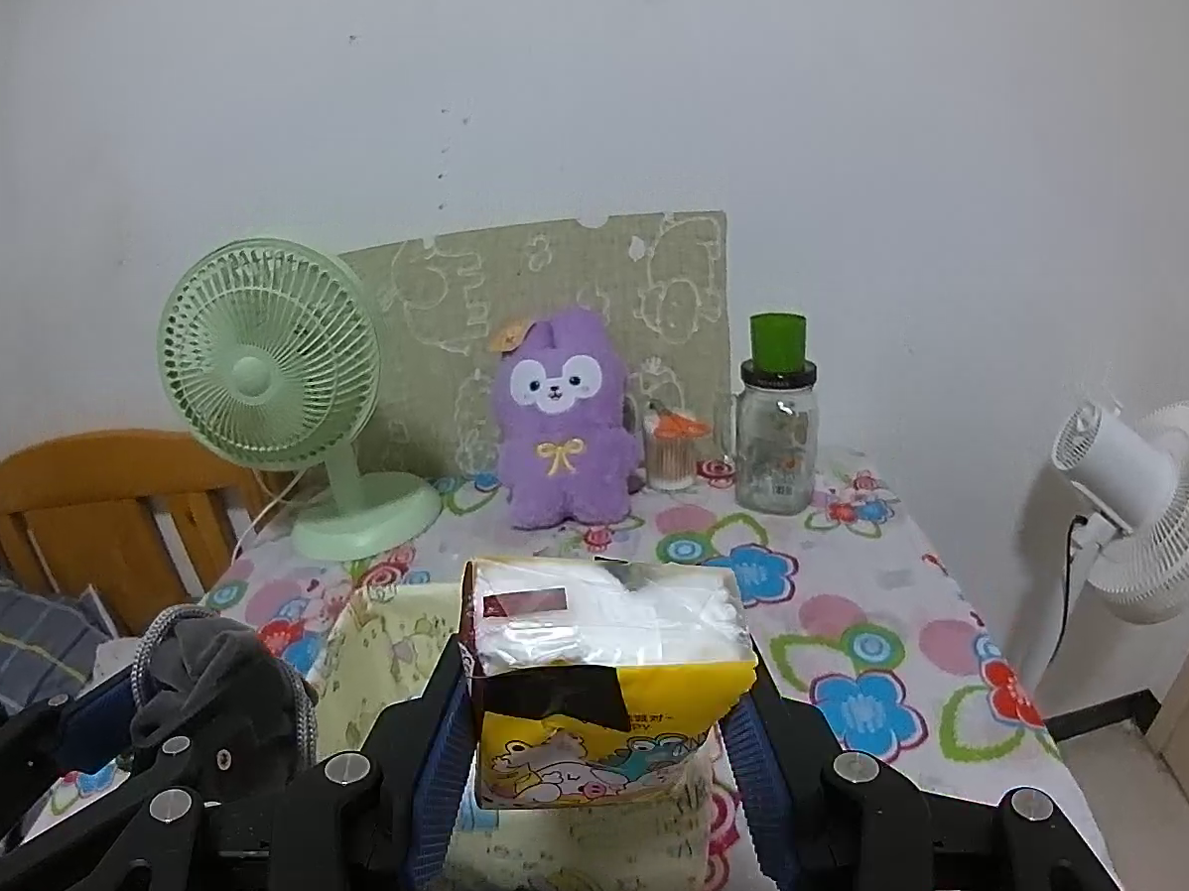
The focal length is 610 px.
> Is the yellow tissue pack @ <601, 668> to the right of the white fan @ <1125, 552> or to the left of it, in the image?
left
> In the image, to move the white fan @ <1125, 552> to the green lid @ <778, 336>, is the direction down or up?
up
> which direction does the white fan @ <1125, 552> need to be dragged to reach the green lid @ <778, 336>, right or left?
left
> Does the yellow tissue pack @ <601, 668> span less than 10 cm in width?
Yes.
